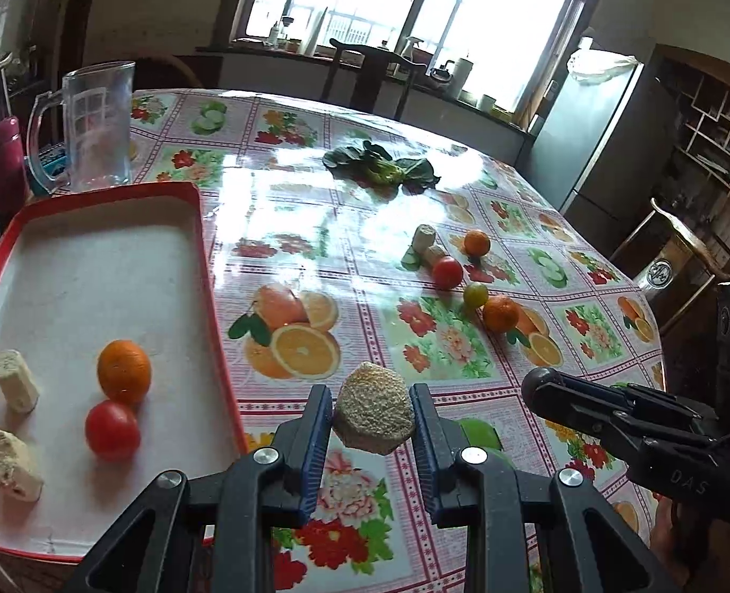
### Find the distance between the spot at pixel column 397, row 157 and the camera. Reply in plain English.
The estimated depth of the spot at pixel column 397, row 157 from the camera is 52.1 centimeters.

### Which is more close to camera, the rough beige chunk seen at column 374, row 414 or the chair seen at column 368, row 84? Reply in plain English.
Depth-wise, of the rough beige chunk seen at column 374, row 414 and the chair seen at column 368, row 84, the nearer is the rough beige chunk.

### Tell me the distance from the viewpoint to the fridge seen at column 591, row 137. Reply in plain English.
The fridge seen at column 591, row 137 is at a depth of 118.4 centimeters.

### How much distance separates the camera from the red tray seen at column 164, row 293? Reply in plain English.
Seen from the camera, the red tray seen at column 164, row 293 lies at a depth of 21.1 centimeters.

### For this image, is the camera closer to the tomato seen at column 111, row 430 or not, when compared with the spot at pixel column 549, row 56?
yes

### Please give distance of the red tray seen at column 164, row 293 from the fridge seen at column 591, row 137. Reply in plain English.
Straight-line distance, the red tray seen at column 164, row 293 to the fridge seen at column 591, row 137: 177.7 centimeters.

